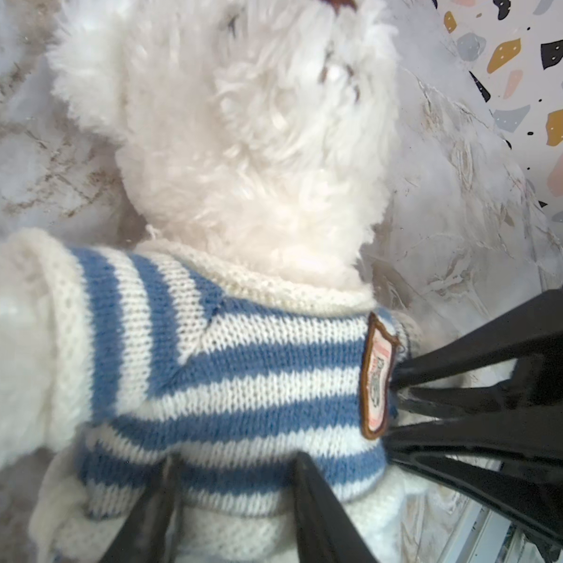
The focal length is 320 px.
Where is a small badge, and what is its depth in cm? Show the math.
Location: (383, 345)
Endpoints: (369, 438), (385, 327)
Size in pixels = √((385 − 369)² + (438 − 327)²) = 112 px
True size ≈ 3.6 cm
Distance from the camera = focal length × true size ÷ size in pixels = 320 × 3.6 ÷ 112 = 10.3 cm
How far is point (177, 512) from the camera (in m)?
0.08
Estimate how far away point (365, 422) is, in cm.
9.9
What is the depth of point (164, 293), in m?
0.08
